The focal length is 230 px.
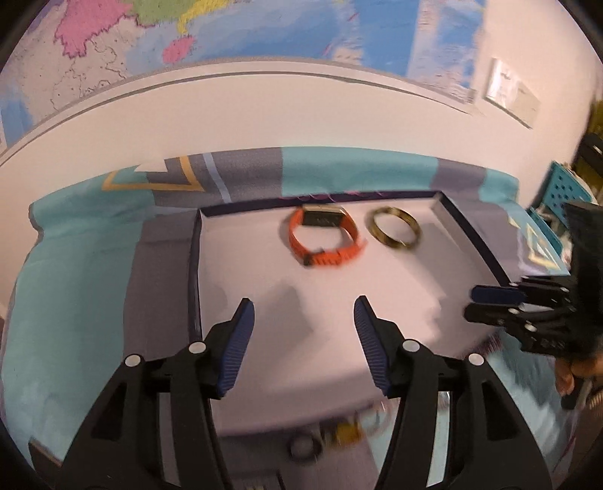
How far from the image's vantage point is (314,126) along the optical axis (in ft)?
0.848

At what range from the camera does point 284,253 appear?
0.680 feet

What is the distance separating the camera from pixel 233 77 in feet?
0.634

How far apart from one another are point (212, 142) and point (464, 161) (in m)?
0.428

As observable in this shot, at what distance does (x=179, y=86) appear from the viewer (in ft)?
0.595

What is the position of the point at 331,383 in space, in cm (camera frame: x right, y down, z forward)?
(2.0, 9.6, 13.7)

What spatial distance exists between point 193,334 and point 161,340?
4.4 centimetres

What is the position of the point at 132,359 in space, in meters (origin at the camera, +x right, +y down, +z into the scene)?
(-0.063, 0.043, 0.060)

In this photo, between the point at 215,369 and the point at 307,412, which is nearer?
the point at 215,369

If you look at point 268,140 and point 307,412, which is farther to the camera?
point 268,140

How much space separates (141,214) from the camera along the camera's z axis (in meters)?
0.236

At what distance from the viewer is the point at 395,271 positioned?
8.15 inches

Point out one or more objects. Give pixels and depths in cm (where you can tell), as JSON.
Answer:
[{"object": "tray", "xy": [490, 259], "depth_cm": 20.2}, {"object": "cloth-covered worktop", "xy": [75, 301]}]

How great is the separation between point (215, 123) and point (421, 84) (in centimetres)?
27.4

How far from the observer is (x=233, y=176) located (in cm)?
25.8

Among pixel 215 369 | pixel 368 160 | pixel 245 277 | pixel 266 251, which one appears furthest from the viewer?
pixel 368 160

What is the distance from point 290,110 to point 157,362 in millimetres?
266

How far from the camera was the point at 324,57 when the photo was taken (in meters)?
0.196
